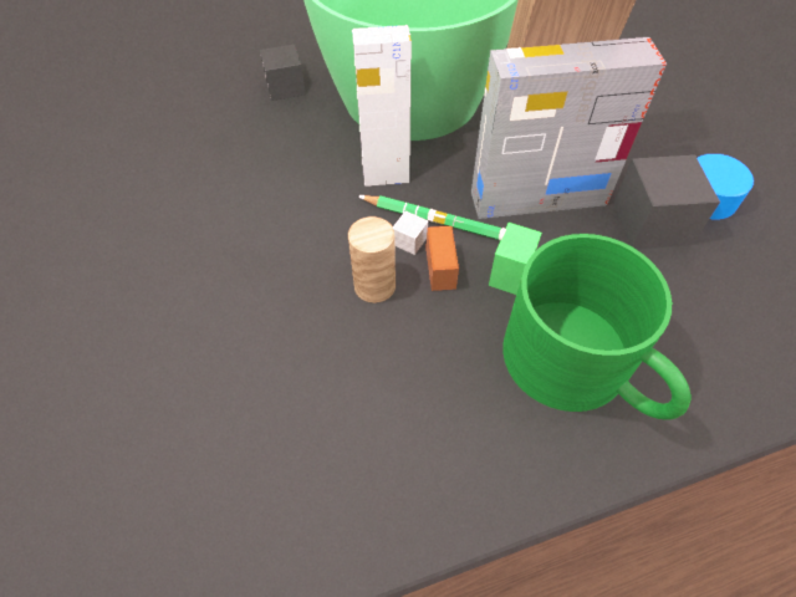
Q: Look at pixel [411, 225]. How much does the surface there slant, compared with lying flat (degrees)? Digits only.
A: 0
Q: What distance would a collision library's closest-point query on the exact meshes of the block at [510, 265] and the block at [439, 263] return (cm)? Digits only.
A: 2.6
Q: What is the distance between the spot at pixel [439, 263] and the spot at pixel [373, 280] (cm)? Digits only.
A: 5.0
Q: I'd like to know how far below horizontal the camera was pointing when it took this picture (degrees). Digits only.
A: 56
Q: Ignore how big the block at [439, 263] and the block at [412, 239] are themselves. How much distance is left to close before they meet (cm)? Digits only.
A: 0.5
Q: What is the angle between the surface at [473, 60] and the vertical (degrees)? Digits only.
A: 11
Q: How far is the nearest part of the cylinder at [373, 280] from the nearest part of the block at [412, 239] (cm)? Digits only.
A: 2.7
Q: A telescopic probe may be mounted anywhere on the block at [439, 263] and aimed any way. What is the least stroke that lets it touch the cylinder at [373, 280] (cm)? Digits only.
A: 2.7
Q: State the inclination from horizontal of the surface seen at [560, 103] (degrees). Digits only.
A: 90
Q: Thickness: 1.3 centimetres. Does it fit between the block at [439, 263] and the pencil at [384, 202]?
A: Yes.
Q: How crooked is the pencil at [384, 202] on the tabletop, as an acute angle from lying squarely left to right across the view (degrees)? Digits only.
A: 20
